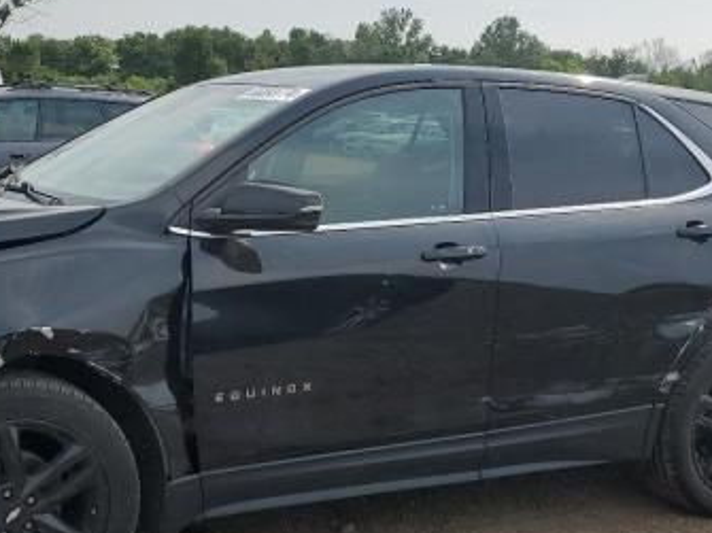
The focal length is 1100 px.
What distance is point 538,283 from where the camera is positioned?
13.3 feet

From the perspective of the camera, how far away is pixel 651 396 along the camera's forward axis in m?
4.42

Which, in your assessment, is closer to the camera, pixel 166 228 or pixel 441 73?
pixel 166 228

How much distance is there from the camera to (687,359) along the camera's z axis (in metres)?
4.48

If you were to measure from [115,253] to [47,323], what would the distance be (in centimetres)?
31

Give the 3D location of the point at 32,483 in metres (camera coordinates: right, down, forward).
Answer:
(-0.95, 0.64, 3.19)

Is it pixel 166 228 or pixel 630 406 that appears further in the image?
pixel 630 406

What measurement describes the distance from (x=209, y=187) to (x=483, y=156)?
43.2 inches

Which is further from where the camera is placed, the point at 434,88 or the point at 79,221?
the point at 434,88

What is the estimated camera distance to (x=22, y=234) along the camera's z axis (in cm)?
328

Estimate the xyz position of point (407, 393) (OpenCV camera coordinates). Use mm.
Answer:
(172, 438, 3833)

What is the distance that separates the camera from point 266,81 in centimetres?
424

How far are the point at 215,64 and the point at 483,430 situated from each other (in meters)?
59.1

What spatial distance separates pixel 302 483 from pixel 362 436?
0.86 ft

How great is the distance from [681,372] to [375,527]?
1.34 meters

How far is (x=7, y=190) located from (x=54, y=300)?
98 centimetres

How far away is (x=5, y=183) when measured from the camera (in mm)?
4182

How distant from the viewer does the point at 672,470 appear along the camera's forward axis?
4.52m

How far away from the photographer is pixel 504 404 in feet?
13.3

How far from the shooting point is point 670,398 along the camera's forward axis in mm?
4475

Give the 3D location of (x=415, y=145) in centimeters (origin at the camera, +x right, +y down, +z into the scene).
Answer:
(21, -44, 401)
